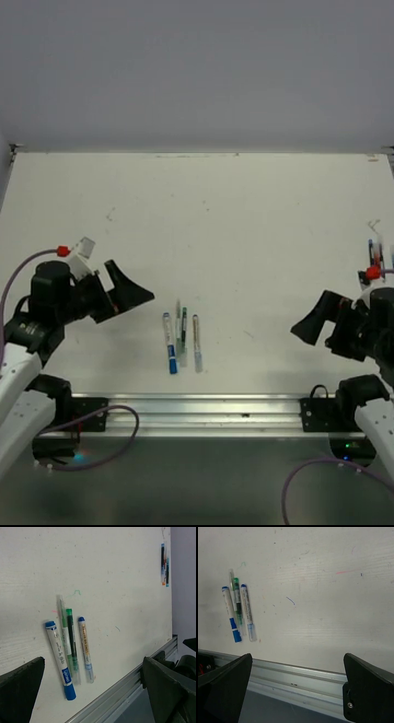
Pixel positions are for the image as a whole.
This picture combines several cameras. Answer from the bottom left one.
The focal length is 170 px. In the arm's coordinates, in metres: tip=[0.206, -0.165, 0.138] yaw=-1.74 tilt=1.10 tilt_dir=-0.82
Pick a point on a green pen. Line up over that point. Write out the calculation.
Green pen: at (71, 638)
Spot straight below the gripper: (26, 644)
Error right in the image ≈ 0.078 m
Error up in the image ≈ 0.003 m
Image right, in the arm's axes = (cos(yaw), sin(yaw)) = (cos(-1.74), sin(-1.74)) = (-0.168, -0.986)
Image up, in the arm's axes = (-sin(yaw), cos(yaw)) = (0.986, -0.168)
Move = error right × image right + error up × image up = 0.078 × (-0.168, -0.986) + 0.003 × (0.986, -0.168) = (-0.010, -0.077) m
Target = tip + move = (0.206, -0.165) + (-0.010, -0.077) = (0.196, -0.242) m
Distance to move = √((-0.010)² + (-0.077)²) = 0.078 m
Lined up before moving (within 0.02 m)? 0.078 ≥ 0.02, so no
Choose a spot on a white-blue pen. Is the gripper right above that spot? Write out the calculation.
White-blue pen: at (60, 658)
Spot straight below the gripper: (26, 644)
Error right in the image ≈ 0.050 m
Error up in the image ≈ -0.027 m
Image right, in the arm's axes = (cos(yaw), sin(yaw)) = (cos(-1.74), sin(-1.74)) = (-0.168, -0.986)
Image up, in the arm's axes = (-sin(yaw), cos(yaw)) = (0.986, -0.168)
Move = error right × image right + error up × image up = 0.050 × (-0.168, -0.986) + (-0.027) × (0.986, -0.168) = (-0.035, -0.045) m
Target = tip + move = (0.206, -0.165) + (-0.035, -0.045) = (0.171, -0.210) m
Distance to move = √((-0.035)² + (-0.045)²) = 0.057 m
Lined up (within 0.02 m)? 0.057 ≥ 0.02, so no
